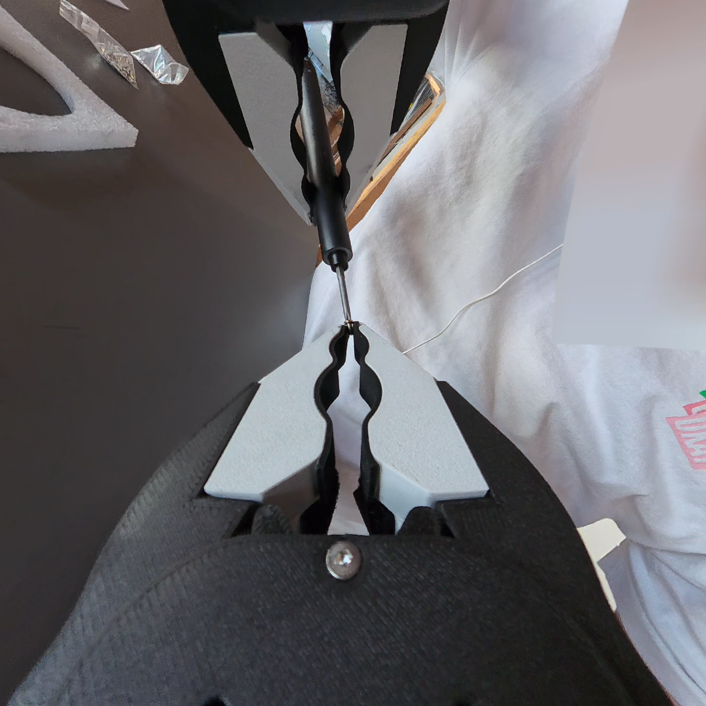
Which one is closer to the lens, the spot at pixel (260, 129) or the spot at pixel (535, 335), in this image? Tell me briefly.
The spot at pixel (260, 129), by the look of it.

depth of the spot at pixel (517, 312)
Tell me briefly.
Depth: 7.9 in.

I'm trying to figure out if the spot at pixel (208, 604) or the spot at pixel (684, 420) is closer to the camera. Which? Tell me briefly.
Pretty sure it's the spot at pixel (208, 604).

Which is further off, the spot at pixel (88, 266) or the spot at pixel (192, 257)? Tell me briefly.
That would be the spot at pixel (192, 257).

